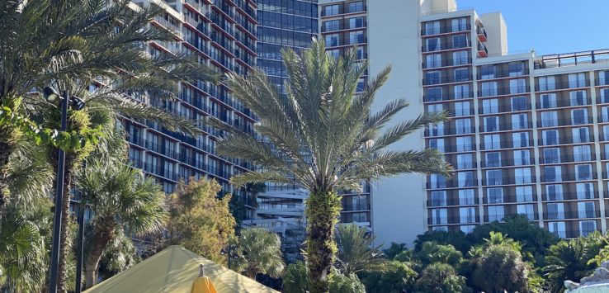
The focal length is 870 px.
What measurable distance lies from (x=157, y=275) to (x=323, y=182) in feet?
29.3

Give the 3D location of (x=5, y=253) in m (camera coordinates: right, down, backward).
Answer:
(-7.37, 2.64, -21.44)

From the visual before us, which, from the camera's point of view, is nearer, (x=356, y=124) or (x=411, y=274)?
(x=356, y=124)

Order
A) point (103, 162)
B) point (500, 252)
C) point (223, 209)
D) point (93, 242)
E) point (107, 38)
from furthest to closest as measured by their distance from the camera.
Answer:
point (500, 252) → point (223, 209) → point (93, 242) → point (103, 162) → point (107, 38)

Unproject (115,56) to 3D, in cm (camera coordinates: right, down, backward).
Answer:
(-416, -198, -1920)

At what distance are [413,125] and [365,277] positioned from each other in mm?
40879

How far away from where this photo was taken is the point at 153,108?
21.8 metres

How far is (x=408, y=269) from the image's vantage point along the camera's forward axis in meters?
65.2

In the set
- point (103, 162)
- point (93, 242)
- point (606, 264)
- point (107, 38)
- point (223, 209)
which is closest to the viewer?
point (606, 264)

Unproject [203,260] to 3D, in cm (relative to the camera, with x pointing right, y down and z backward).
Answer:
(-232, 261, -1995)

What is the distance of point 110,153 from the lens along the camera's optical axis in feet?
78.5

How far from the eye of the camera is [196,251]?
148ft

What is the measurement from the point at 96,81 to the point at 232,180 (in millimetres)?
6932

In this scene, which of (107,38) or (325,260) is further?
(325,260)

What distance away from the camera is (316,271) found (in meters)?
26.4

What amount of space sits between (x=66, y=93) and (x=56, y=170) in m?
4.16

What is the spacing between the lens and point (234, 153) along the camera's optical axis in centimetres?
2606

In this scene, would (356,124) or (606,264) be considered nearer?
(606,264)

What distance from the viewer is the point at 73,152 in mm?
20453

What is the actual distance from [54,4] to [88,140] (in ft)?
35.0

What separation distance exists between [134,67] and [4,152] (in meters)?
3.47

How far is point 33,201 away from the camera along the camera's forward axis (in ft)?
81.7

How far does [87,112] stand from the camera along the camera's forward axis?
67.8 feet
